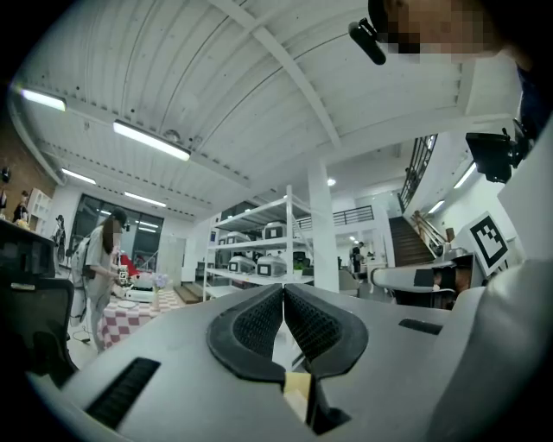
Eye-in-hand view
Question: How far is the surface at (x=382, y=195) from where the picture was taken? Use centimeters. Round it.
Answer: 659

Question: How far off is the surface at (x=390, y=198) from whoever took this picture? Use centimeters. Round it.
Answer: 629

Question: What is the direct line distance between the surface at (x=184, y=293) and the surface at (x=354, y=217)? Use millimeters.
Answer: 8135

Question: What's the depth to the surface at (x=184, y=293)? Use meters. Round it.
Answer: 2.96

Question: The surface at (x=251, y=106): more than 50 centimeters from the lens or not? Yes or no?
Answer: Yes

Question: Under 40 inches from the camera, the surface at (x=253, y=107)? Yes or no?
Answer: No

